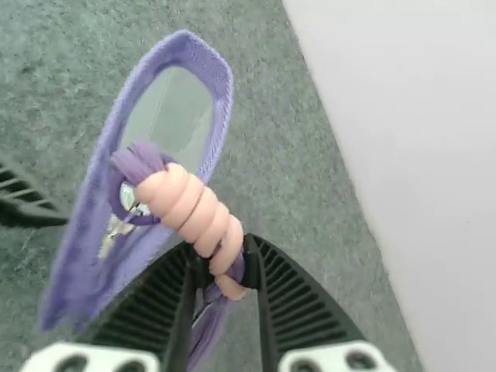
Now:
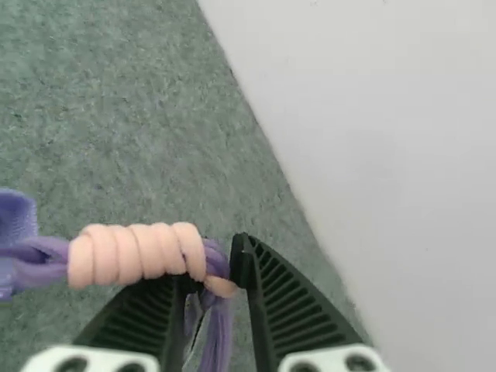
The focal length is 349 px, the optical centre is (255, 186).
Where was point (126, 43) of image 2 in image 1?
[225, 27]
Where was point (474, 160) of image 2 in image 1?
out of view
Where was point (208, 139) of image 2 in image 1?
[282, 113]
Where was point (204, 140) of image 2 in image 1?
[279, 114]
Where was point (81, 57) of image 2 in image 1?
hidden
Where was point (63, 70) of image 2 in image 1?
hidden
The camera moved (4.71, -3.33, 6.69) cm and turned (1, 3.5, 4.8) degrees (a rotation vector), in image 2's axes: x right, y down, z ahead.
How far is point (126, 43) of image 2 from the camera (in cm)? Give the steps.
Match in image 1: (225, 27)
Lens distortion: small
Without the rotation = (225, 27) rotated by (-1, -3.5, -4.8) degrees = (191, 37)
Parallax in x = 191 - 126 = 65 px
Pixels from centre = 191 - 255 = -64 px
Depth = (focal length * move right - pixels from centre * move ahead) / parallax = (349 * 4.71 - (-64) * 6.69) / 65 = (1643.79 - (-428.16)) / 65 = 2071.95 / 65 = 31.9 cm
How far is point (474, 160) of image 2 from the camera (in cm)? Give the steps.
Match in image 1: out of view, so can't triangulate
Depth ~ 27.9 cm
